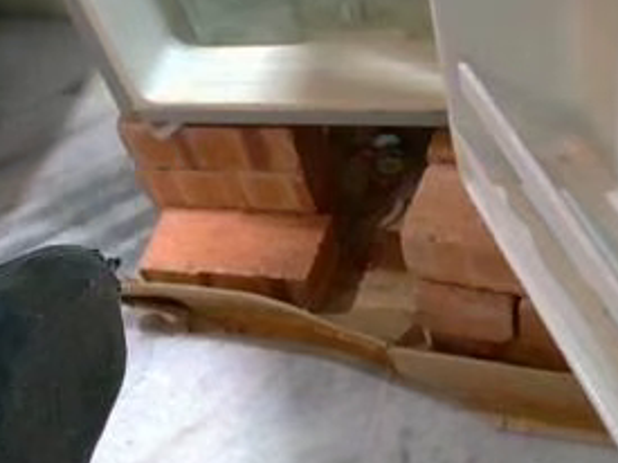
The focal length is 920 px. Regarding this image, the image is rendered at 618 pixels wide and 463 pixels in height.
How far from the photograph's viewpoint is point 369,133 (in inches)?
43.25

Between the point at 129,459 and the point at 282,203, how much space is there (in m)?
0.326

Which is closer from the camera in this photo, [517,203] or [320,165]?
[517,203]

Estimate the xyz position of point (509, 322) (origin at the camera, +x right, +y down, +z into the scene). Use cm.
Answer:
(18.5, 8.5, 83.7)

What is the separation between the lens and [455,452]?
905mm

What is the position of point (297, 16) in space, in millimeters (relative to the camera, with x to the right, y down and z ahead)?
(-10, -212, 914)

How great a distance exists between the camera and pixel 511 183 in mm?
600

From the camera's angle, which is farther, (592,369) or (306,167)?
(306,167)

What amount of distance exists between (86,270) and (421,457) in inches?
33.89

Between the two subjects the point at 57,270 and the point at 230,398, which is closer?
the point at 57,270

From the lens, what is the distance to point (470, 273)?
0.820 meters

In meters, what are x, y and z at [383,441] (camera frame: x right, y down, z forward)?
(0.077, 0.216, 0.935)

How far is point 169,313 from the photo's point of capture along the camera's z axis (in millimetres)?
1057

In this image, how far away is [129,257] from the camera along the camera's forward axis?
1137mm

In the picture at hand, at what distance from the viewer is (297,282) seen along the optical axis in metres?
0.972

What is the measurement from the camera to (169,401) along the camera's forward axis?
104.1 cm

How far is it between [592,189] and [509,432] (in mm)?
398

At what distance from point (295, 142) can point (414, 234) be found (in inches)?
7.37

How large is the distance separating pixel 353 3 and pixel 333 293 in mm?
318

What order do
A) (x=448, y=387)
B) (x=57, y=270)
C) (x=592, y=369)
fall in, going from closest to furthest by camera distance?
(x=57, y=270)
(x=592, y=369)
(x=448, y=387)

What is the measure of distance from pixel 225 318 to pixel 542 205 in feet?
1.852

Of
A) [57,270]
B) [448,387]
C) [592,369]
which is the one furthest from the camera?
[448,387]

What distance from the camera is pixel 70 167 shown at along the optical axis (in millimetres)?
1273
